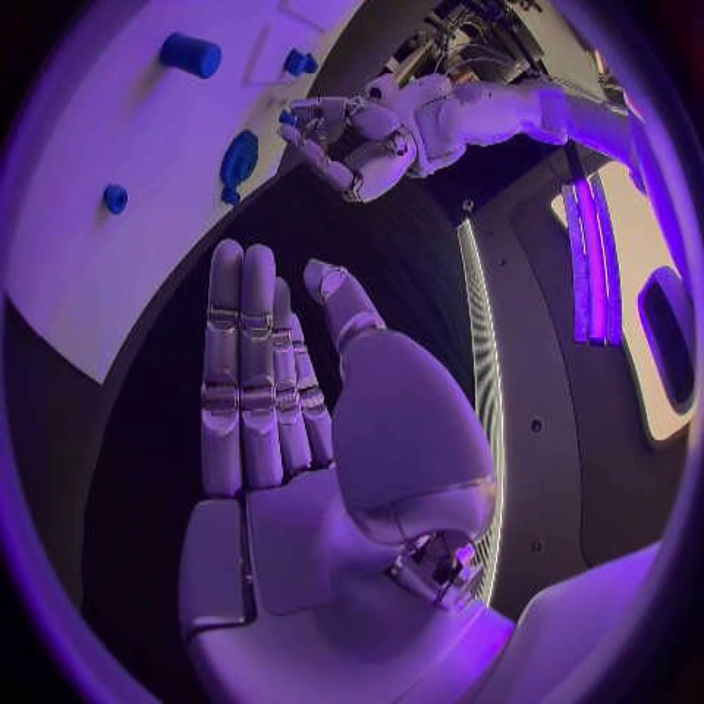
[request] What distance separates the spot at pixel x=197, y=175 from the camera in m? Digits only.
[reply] 0.13
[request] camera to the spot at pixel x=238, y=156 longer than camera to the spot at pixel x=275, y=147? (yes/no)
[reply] No
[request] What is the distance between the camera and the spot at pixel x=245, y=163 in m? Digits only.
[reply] 0.18
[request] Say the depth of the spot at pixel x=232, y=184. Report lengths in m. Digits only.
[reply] 0.18
